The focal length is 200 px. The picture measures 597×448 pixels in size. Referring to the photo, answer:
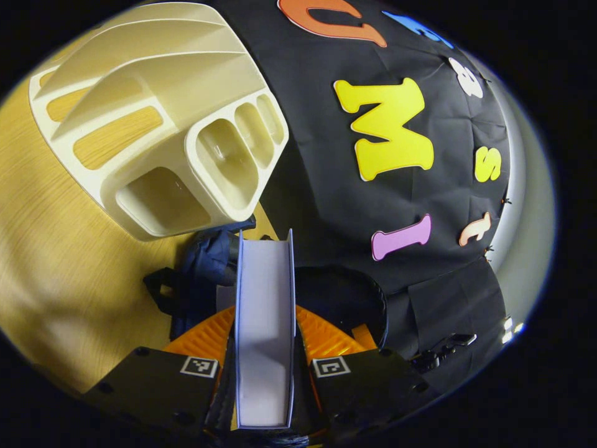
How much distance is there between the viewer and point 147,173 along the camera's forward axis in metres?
0.122

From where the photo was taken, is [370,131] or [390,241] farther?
[390,241]

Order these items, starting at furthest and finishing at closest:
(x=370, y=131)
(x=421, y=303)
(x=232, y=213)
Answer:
(x=421, y=303) > (x=370, y=131) > (x=232, y=213)

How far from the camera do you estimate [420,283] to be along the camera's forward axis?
80.4 cm

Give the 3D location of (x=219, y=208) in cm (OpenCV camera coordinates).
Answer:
(-6.0, -1.4, 14.2)

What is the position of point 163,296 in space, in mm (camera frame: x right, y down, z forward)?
(-155, 99, 177)

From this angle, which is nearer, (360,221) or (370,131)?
(370,131)

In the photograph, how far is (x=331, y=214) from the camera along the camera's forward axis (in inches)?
26.06

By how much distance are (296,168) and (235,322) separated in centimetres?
50.9

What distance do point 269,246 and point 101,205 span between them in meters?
0.179

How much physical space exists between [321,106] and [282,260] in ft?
1.553

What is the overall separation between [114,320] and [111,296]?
0.029 meters

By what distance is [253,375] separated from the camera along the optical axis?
0.079 metres

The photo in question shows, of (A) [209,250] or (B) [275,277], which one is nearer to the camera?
(B) [275,277]

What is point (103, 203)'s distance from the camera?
0.122m

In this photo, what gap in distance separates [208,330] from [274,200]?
1.827 feet

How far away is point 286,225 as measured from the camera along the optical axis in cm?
68.4

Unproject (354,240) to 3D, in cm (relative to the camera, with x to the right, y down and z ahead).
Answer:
(20.7, 6.8, 70.6)

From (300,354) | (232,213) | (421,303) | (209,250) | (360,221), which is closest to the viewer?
(300,354)

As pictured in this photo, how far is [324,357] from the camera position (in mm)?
73

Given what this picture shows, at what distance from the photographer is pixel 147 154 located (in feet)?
0.356

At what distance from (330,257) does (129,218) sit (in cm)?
69.0

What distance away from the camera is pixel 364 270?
74.9 centimetres
